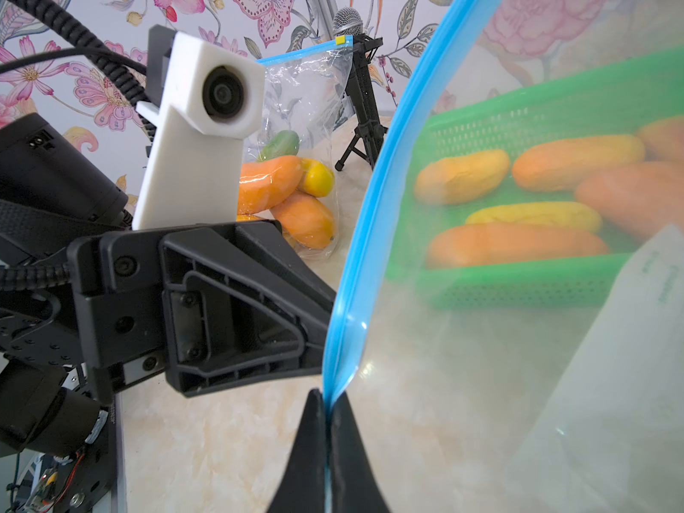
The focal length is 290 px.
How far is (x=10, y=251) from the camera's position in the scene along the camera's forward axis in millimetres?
125

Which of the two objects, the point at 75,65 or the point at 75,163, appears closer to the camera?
the point at 75,163

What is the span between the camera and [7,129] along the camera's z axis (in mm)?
128

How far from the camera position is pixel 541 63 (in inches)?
16.71

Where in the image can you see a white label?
(643, 320)

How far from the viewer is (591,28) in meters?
0.37

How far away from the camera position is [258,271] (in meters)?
0.11

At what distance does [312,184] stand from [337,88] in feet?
0.46

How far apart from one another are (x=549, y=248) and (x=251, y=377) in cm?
27.1

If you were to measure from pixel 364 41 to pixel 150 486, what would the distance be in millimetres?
623

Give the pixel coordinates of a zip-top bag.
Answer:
(511, 356)

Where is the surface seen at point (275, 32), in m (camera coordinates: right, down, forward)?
(-0.149, -0.469, 0.622)

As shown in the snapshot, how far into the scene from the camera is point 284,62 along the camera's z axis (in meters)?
0.41

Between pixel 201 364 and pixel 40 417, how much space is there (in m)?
0.37

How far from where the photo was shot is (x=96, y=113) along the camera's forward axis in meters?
0.50

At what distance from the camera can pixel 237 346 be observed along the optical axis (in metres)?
0.12

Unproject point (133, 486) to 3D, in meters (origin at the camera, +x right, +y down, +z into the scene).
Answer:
(-0.233, 0.239, 0.322)

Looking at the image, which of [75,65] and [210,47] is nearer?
[210,47]

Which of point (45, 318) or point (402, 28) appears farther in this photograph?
point (402, 28)
